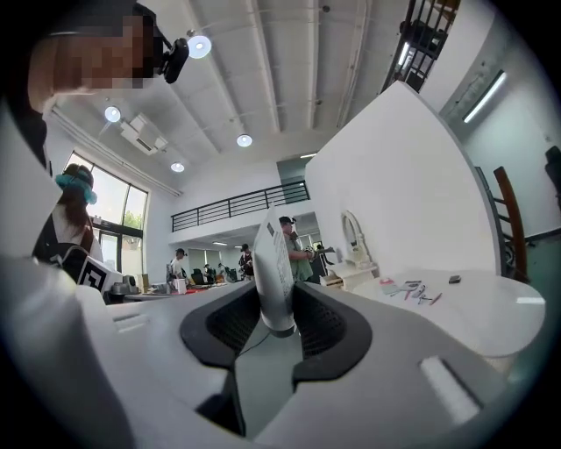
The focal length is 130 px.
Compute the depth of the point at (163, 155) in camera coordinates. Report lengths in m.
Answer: 4.44 metres
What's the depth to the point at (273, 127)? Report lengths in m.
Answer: 5.19 metres
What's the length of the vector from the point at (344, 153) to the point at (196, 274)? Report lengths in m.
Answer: 5.07 metres
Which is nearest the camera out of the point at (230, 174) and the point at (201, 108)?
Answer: The point at (201, 108)
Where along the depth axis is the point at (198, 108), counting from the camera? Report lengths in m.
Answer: 3.39 metres
